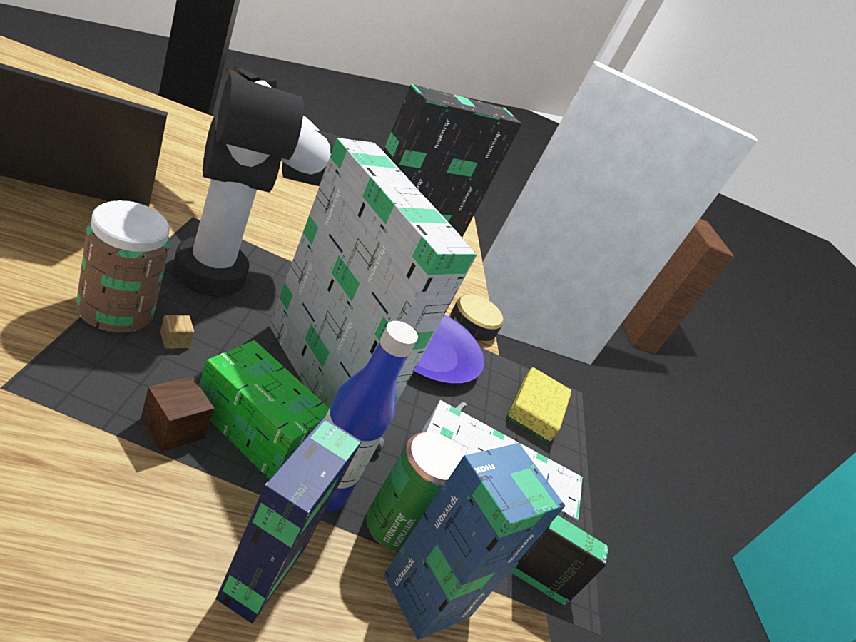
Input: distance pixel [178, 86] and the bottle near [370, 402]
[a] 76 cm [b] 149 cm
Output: b
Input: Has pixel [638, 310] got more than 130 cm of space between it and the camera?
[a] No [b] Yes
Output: b
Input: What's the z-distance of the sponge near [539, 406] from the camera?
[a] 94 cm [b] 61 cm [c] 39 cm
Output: a
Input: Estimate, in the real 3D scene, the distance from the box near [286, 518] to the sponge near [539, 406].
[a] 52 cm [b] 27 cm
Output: a
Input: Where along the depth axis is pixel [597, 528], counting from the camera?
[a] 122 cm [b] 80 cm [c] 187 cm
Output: c
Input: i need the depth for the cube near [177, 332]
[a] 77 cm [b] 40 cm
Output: a
